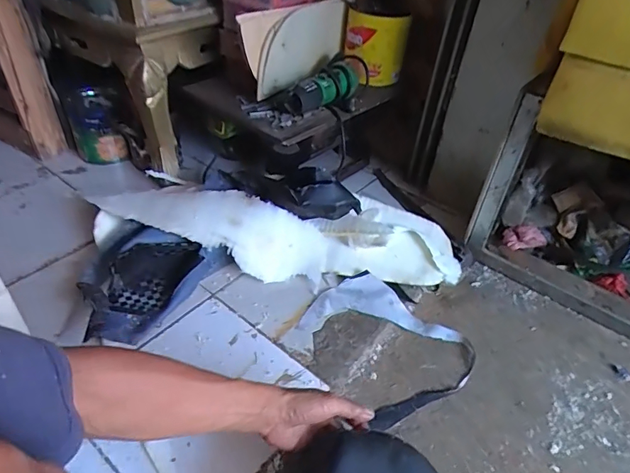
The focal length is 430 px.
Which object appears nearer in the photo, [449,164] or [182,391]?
[182,391]

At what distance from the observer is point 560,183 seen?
94.1 cm

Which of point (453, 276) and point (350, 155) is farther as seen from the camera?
point (350, 155)

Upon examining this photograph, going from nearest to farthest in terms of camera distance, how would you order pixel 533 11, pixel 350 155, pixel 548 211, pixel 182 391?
pixel 182 391 → pixel 533 11 → pixel 548 211 → pixel 350 155

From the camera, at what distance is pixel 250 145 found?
1.05 m

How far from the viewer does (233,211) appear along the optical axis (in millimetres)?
876

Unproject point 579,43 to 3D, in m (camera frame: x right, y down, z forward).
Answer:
(0.394, -0.287, 0.644)

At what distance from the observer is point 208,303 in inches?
31.90

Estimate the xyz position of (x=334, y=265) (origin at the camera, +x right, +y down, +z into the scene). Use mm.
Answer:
(40, 61, 892)

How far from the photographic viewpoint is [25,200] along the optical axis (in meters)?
0.96

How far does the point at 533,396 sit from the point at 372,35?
0.86 m

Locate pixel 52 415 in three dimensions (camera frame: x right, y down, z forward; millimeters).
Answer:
(-166, 113, 274)

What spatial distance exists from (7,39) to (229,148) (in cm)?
48.6

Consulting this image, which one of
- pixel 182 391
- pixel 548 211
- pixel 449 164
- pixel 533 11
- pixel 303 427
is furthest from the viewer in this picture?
pixel 449 164

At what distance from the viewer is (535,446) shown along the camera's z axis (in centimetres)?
67.0

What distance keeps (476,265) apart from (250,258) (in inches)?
19.85

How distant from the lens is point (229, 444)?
626 mm

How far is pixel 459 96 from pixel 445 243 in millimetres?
347

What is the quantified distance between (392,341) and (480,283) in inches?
10.79

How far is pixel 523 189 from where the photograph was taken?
0.91 meters

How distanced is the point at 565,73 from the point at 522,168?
27.8 cm

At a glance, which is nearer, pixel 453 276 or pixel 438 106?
pixel 453 276

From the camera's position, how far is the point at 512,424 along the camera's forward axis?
2.286 ft
